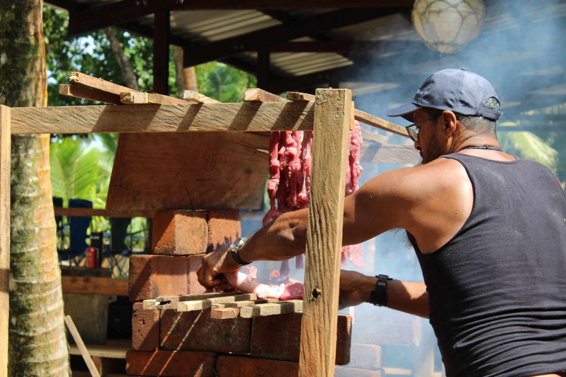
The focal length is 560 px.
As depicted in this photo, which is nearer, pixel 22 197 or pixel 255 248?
pixel 255 248

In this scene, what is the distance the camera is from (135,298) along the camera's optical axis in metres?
3.44

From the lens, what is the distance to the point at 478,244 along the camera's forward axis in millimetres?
2090

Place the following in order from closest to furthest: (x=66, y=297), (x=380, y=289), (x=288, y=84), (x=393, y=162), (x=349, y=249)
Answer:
(x=380, y=289) → (x=349, y=249) → (x=393, y=162) → (x=66, y=297) → (x=288, y=84)

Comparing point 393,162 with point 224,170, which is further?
point 393,162

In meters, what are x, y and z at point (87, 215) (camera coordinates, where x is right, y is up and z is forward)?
(-2.31, -0.32, 6.58)

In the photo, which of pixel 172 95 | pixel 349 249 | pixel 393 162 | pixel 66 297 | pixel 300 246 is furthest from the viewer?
pixel 172 95

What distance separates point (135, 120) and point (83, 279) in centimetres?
428

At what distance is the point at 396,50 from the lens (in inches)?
297

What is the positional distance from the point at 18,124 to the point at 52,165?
406 inches

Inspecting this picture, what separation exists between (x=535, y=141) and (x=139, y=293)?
11432 millimetres

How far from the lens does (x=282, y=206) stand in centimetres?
362

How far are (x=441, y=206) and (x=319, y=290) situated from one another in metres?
0.56

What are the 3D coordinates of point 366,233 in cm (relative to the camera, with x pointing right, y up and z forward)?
(35, -19, 232)

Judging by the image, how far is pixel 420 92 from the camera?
97.1 inches

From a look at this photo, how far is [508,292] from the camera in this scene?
2078mm

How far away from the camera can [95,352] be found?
6324 mm

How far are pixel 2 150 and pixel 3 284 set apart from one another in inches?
24.6

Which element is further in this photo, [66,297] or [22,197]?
[66,297]

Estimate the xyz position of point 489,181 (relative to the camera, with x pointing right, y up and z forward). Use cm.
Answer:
(78, 3, 212)

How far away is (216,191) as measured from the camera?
393cm

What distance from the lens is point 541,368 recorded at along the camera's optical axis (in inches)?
78.8

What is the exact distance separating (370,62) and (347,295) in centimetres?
540
